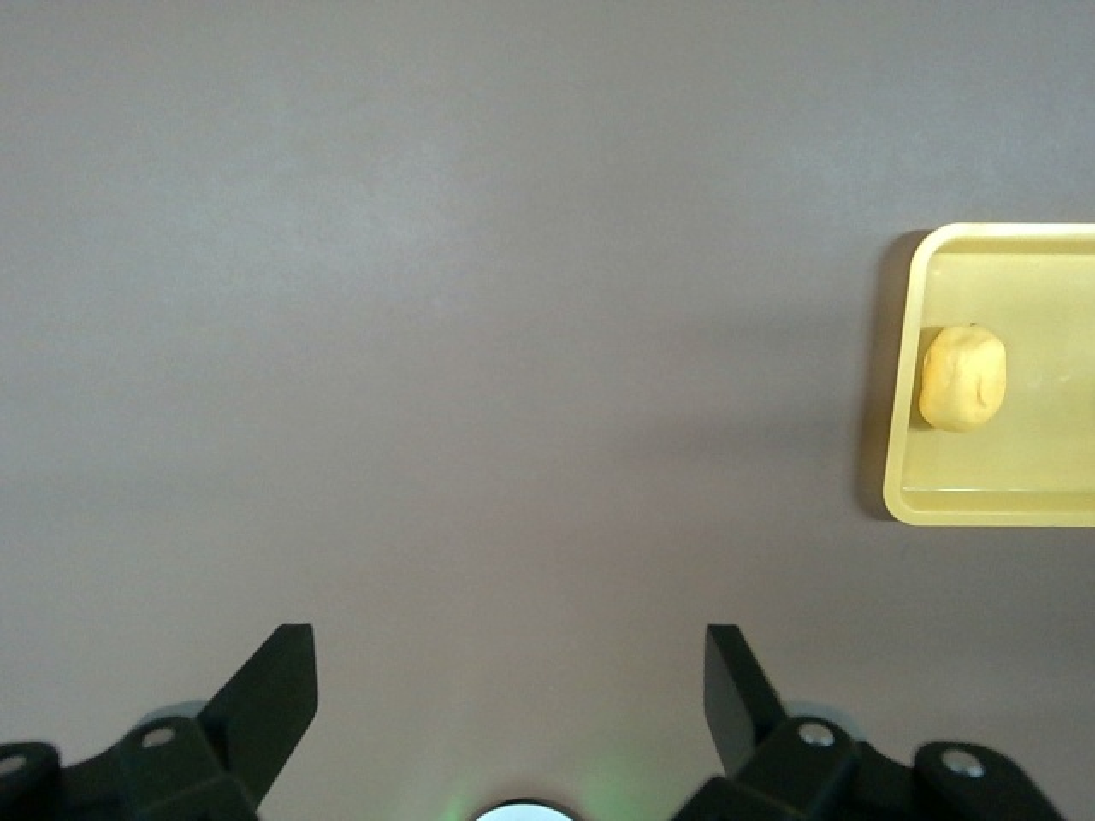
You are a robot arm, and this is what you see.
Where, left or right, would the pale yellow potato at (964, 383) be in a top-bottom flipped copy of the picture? right
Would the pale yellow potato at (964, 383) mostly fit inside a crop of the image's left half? no
